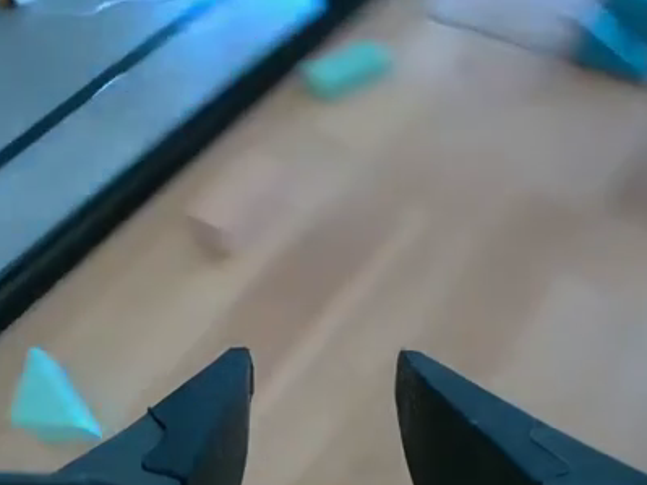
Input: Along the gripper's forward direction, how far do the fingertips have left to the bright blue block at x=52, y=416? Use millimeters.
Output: 114 mm.
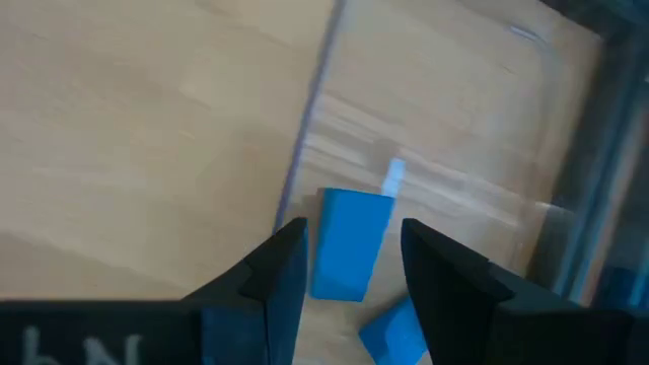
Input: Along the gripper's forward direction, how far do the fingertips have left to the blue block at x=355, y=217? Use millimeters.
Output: 40 mm.
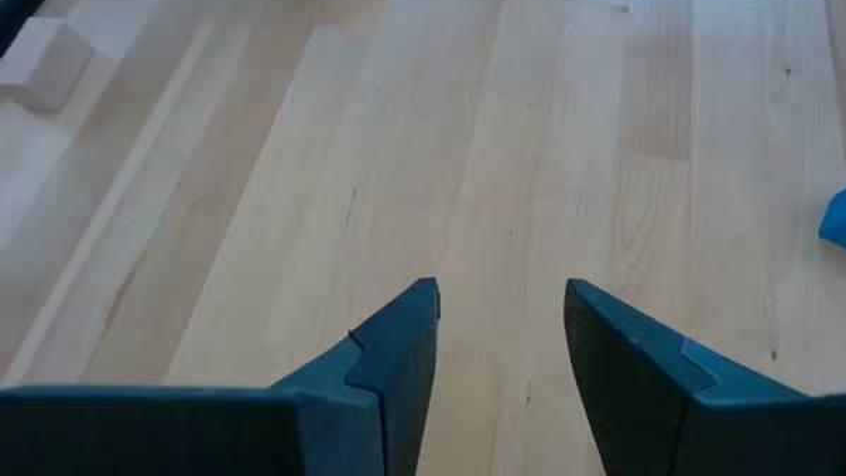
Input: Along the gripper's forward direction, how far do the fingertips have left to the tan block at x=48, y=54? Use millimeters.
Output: 253 mm.
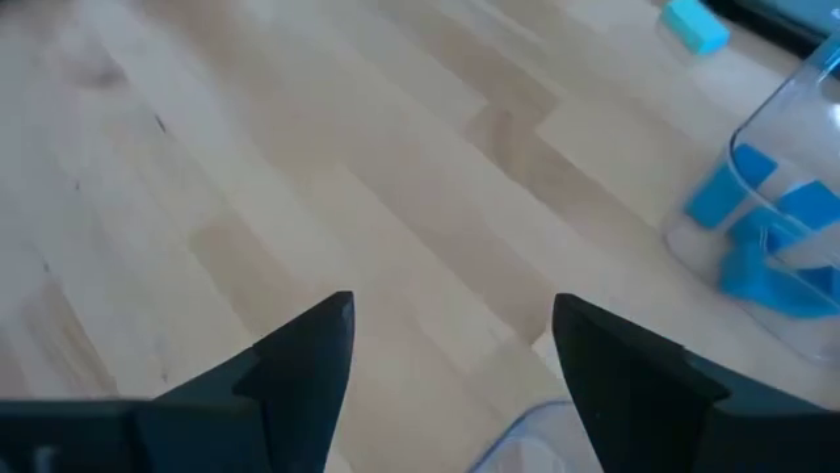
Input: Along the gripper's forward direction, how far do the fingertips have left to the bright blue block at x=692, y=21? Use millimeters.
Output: 349 mm.
